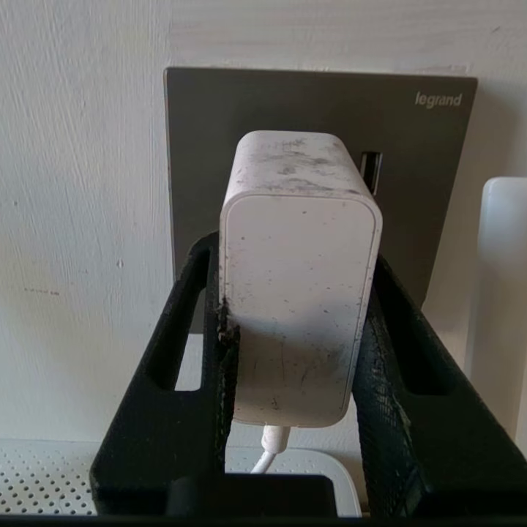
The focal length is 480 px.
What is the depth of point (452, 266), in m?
0.176
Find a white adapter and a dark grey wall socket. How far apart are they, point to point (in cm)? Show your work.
White adapter: pixel (302, 217), depth: about 8.6 cm
Dark grey wall socket: pixel (397, 116), depth: about 14.2 cm
Gap across the image: about 5.1 cm
Depth gap = 14.2 - 8.6 = 5.6 cm
Straight-line distance = sqrt(gap across the image^2 + depth gap^2) = sqrt(5.1^2 + 5.6^2) = 7.6 cm
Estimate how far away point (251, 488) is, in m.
0.062
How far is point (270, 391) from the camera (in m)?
0.106
